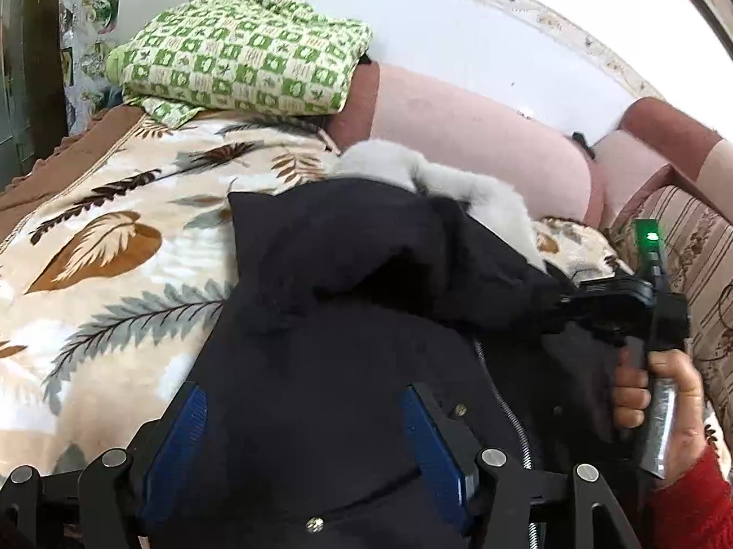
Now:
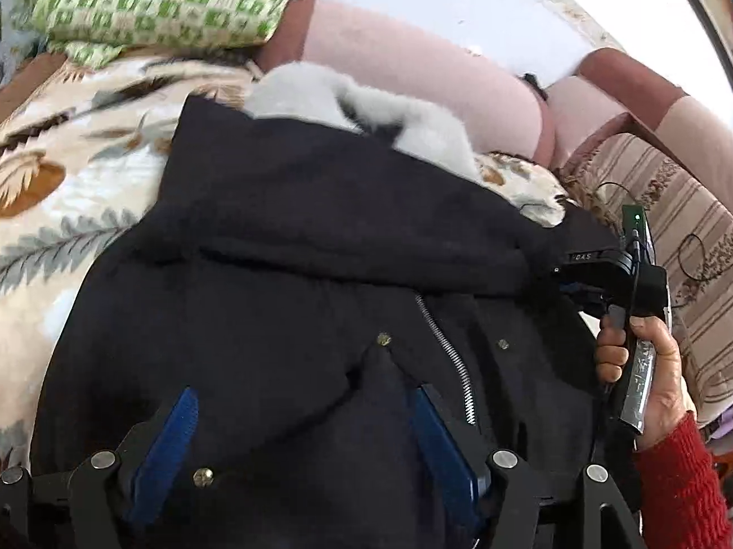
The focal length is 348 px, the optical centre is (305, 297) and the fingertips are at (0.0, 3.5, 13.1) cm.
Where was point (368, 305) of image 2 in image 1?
[435, 366]
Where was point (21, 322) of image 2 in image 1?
[130, 381]
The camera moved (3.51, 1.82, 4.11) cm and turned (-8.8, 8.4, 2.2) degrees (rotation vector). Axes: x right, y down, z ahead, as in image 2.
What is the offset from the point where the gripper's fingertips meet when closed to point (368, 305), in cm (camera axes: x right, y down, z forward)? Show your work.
In image 1: (435, 366)
Lens distortion: too large to triangulate
Depth ≈ 25.5 cm
Right of the camera = (x − centre x) × depth ÷ focal length = (368 − 305) × 25.5 ÷ 348 = 4.6 cm
Down from the camera = (y − centre y) × depth ÷ focal length = (305 − 297) × 25.5 ÷ 348 = 0.6 cm
From the fingertips = (right, down, depth) − fingertips = (4.6, 0.6, 25.5) − (0.0, 3.5, 13.1) = (4.6, -2.9, 12.4) cm
Between the fingers? no
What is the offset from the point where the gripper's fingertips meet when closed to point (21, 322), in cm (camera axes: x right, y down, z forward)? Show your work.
In image 1: (130, 381)
Lens distortion: too large to triangulate
Depth ≈ 18.5 cm
Right of the camera ≈ -20.2 cm
Down from the camera ≈ 1.8 cm
From the fingertips = (right, down, depth) − fingertips = (-20.2, 1.8, 18.5) − (0.0, 3.5, 13.1) = (-20.2, -1.7, 5.4) cm
Between the fingers? no
